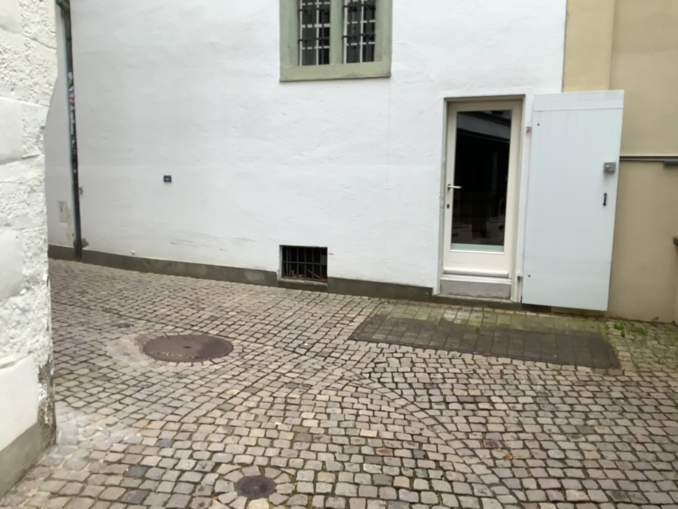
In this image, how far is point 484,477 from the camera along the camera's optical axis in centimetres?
283

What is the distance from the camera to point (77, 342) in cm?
452

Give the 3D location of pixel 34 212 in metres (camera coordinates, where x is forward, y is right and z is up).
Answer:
(2.72, -1.45, 0.21)

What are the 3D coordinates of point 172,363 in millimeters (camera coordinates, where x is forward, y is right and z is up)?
(4238, -1222, -821)

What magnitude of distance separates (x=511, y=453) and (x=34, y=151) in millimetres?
2906

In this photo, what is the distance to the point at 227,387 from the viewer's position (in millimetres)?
3857

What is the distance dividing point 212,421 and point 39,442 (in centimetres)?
91

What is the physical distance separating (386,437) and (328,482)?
605 mm

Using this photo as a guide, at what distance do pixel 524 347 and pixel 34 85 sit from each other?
13.6 feet

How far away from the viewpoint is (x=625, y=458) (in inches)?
119

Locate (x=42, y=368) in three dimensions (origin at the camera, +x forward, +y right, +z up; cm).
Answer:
(287, -149, -58)

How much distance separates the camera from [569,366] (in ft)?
14.5

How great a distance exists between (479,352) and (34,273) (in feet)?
11.4

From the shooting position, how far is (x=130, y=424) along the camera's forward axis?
3.19 meters

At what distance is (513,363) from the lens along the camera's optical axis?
448cm

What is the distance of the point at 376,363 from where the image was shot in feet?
14.8

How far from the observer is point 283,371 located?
425 centimetres
